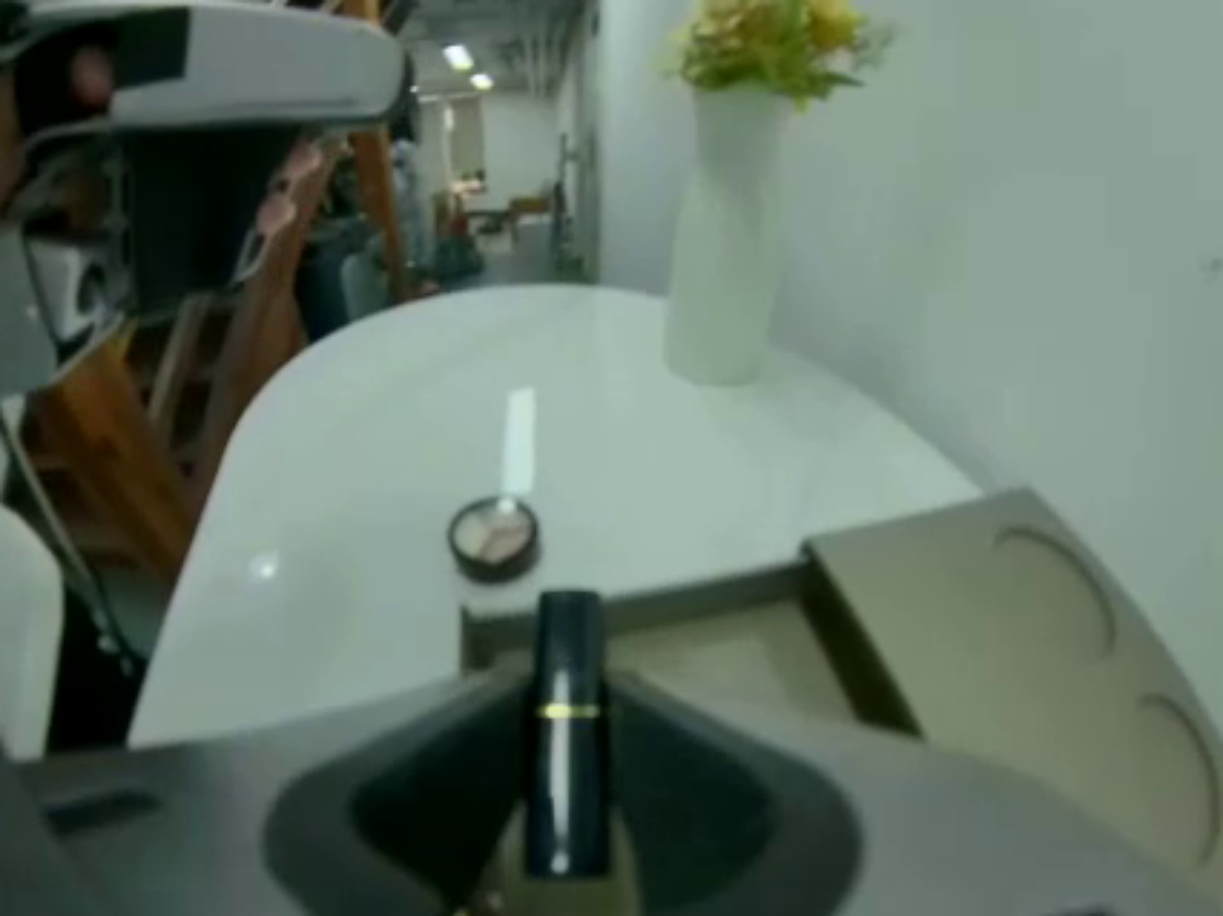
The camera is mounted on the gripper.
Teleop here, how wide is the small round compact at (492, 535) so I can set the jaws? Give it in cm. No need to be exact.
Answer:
5 centimetres.
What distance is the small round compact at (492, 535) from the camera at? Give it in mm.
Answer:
219 millimetres.
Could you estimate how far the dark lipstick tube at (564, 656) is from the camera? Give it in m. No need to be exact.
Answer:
0.11 metres.
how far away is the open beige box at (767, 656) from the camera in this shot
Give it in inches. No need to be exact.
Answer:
7 inches.
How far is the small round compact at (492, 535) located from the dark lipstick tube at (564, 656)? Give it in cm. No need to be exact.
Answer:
11 centimetres.
